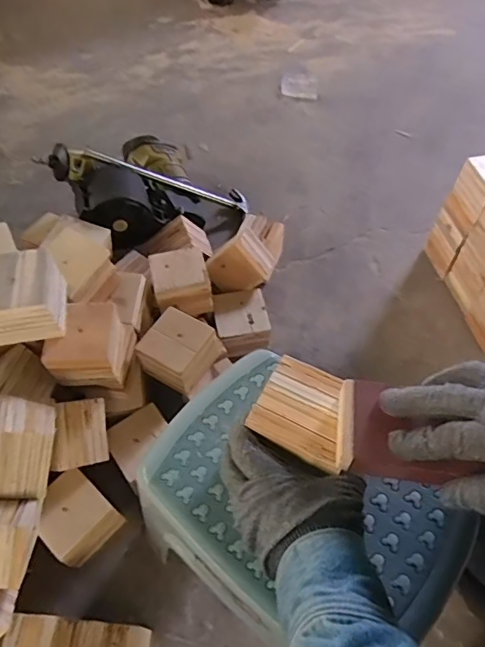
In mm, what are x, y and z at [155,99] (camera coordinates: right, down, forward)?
(-252, -650, 1454)

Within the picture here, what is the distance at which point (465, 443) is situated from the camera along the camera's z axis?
1.182 ft

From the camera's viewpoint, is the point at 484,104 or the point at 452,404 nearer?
the point at 452,404

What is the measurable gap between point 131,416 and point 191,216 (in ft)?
1.436

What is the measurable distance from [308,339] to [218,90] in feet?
2.903

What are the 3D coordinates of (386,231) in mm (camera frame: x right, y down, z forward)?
(329, -211, 1143)

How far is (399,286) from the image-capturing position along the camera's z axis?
104.7 cm

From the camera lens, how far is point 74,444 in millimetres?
720

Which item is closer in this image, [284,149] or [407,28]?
[284,149]

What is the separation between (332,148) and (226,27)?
2.320ft

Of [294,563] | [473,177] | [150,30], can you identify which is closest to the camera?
[294,563]

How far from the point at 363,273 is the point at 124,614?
2.493 ft

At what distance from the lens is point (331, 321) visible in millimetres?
998

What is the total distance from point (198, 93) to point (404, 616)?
54.84 inches

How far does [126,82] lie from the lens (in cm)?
152.0

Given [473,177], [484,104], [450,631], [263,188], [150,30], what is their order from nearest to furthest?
[450,631]
[473,177]
[263,188]
[484,104]
[150,30]

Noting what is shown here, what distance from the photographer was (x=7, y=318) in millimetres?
632

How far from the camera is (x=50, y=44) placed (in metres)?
1.798

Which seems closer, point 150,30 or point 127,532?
point 127,532

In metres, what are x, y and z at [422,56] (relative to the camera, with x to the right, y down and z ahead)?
(0.560, -0.827, 1.553)

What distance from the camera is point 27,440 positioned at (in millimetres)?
596

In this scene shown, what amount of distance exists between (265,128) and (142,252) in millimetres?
599

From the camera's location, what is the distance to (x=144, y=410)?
0.804 metres
